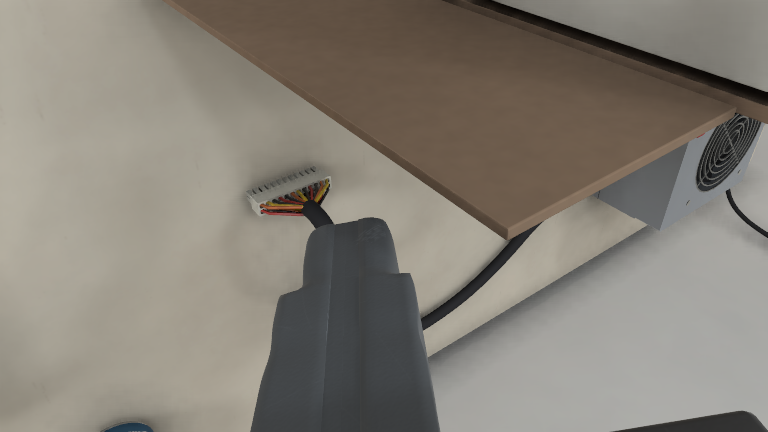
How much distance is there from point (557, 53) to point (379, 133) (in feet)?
0.226

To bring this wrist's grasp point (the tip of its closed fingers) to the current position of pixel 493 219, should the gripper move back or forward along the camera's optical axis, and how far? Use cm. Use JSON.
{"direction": "back", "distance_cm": 4.1}

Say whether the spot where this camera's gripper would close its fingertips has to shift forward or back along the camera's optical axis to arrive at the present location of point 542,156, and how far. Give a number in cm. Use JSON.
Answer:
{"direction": "back", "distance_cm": 2.4}

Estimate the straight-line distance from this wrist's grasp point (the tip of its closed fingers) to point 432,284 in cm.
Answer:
39.5

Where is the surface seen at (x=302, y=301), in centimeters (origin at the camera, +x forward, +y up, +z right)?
(11.5, -1.7, -1.6)

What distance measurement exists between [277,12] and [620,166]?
13.9 cm

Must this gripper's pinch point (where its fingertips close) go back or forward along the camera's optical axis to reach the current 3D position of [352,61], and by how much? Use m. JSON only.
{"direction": "forward", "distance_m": 0.022}

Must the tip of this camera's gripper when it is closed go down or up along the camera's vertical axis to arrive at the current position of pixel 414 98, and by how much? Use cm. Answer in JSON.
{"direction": "up", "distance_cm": 4.4}

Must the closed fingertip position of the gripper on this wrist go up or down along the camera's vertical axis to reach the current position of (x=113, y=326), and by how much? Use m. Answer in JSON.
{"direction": "down", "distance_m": 0.054}

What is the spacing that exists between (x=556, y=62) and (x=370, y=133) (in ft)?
0.213

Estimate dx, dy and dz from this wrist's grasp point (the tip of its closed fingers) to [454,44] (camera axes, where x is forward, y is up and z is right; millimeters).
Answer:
(30, 66, 29)

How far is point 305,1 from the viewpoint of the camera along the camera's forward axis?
22.1cm

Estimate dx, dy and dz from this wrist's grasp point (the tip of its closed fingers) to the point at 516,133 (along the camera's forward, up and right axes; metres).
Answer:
(-0.015, 0.033, 0.038)

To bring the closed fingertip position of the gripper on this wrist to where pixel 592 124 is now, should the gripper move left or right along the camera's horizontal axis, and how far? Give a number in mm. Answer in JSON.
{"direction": "right", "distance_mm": 56}

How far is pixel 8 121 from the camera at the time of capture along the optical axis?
0.273 m

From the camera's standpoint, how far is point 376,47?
0.599 ft

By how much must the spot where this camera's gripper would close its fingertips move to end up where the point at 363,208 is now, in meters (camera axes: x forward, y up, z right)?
(0.287, 0.019, -0.008)

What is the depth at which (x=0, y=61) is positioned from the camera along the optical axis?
25.9 cm

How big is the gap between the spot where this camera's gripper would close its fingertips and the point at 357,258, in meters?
0.025

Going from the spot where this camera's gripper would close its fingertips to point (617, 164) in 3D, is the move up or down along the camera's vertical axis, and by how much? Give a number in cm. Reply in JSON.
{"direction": "up", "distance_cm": 2.5}
